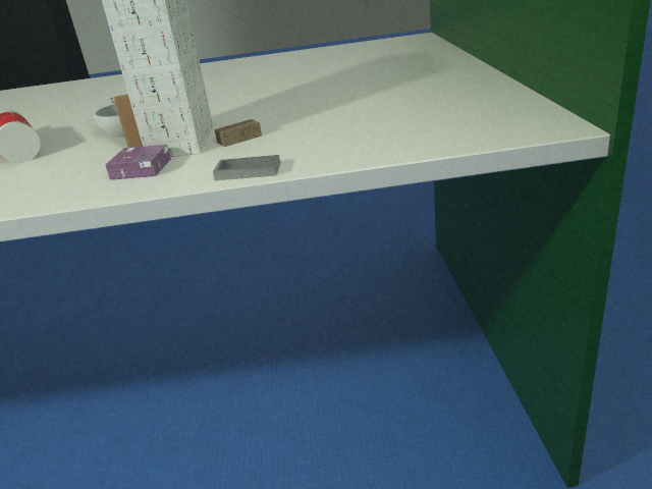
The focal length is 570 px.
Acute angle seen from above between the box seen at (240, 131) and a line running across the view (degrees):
32
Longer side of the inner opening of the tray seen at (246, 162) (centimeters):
7
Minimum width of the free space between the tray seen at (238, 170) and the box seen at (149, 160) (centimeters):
9
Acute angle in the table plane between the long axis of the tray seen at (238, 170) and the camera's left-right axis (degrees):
4
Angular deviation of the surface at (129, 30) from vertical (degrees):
0
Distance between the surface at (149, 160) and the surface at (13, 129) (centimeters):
27
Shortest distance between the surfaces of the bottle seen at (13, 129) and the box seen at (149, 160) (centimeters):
17
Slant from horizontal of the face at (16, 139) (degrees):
90
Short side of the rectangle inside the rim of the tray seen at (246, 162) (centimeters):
3
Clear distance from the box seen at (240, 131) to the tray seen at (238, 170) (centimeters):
9
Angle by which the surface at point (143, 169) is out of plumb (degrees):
0
